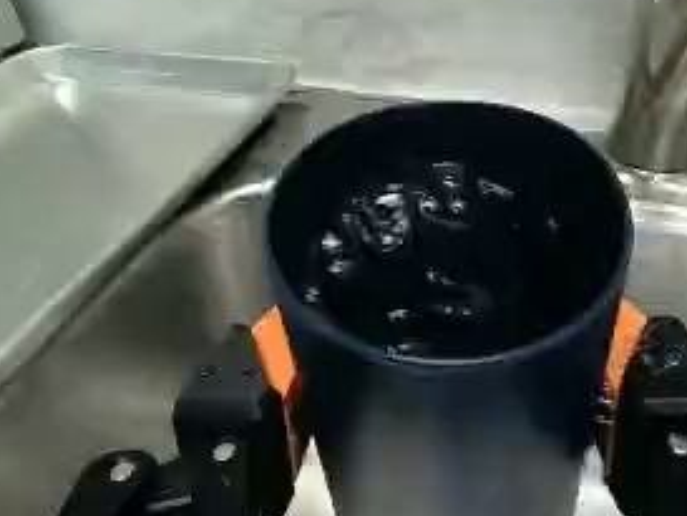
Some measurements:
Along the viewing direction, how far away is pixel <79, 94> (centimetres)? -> 52
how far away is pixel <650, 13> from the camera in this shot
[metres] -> 0.27
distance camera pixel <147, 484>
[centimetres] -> 13
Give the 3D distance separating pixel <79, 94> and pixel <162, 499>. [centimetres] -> 47
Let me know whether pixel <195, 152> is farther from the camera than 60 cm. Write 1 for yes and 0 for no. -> 0
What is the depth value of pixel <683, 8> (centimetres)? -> 25
